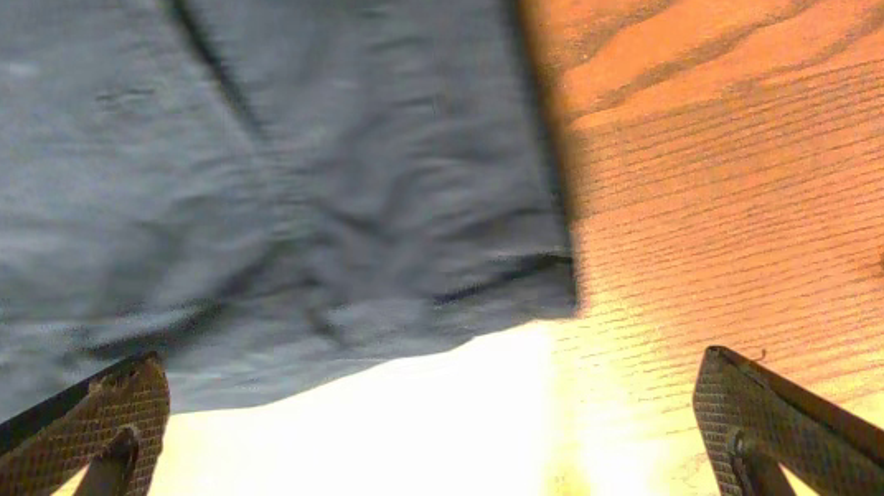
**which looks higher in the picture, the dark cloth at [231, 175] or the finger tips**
the dark cloth at [231, 175]

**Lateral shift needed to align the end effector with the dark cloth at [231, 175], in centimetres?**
left by 8.1 centimetres

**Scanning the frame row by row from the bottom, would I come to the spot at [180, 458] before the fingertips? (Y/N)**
Y

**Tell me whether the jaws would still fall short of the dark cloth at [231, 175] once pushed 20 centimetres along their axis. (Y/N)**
N

